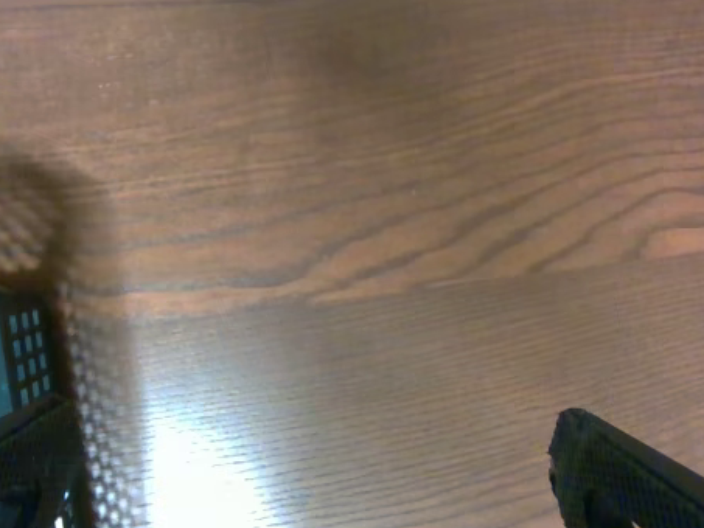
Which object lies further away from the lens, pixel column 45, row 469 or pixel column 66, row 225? pixel column 66, row 225
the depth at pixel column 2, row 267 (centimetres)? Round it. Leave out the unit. 28
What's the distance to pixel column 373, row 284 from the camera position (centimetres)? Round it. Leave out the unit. 32
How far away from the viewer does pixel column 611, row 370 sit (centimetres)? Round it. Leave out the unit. 35
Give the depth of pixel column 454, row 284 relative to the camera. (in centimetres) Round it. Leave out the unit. 33
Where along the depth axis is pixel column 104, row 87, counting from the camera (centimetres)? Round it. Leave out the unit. 29
